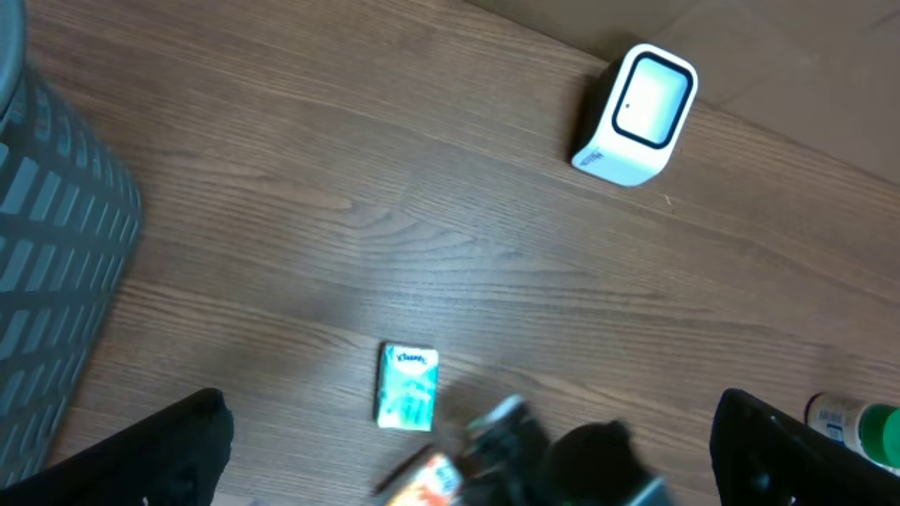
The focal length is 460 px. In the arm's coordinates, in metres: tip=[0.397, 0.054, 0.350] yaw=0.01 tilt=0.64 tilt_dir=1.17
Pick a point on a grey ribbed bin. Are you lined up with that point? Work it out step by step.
Grey ribbed bin: pixel (71, 197)
Spot straight below the gripper: (345, 332)
Error right in the image: about -0.159 m
Error up in the image: about 0.082 m
Image right, in the arm's axes = (cos(yaw), sin(yaw)) = (cos(0.01), sin(0.01)) = (1.000, 0.010)
Image up, in the arm's axes = (-sin(yaw), cos(yaw)) = (-0.010, 1.000)
Move = error right * image right + error up * image up = -0.159 * (1.000, 0.010) + 0.082 * (-0.010, 1.000) = (-0.160, 0.080) m
Goal = tip + move = (0.397, 0.054) + (-0.160, 0.080) = (0.237, 0.134) m
Length of the move = sqrt((-0.160)^2 + 0.080^2) = 0.179 m
Lined up (within 0.02 m)? 0.179 >= 0.02, so no
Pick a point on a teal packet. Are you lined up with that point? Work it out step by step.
Teal packet: pixel (408, 377)
Spot straight below the gripper: (345, 332)
Error right in the image: about 0.056 m
Error up in the image: about -0.040 m
Image right, in the arm's axes = (cos(yaw), sin(yaw)) = (cos(0.01), sin(0.01)) = (1.000, 0.010)
Image up, in the arm's axes = (-sin(yaw), cos(yaw)) = (-0.010, 1.000)
Move = error right * image right + error up * image up = 0.056 * (1.000, 0.010) + (-0.040) * (-0.010, 1.000) = (0.056, -0.039) m
Goal = tip + move = (0.397, 0.054) + (0.056, -0.039) = (0.453, 0.015) m
Length of the move = sqrt(0.056^2 + (-0.039)^2) = 0.068 m
Lined up (within 0.02 m)? 0.068 >= 0.02, so no
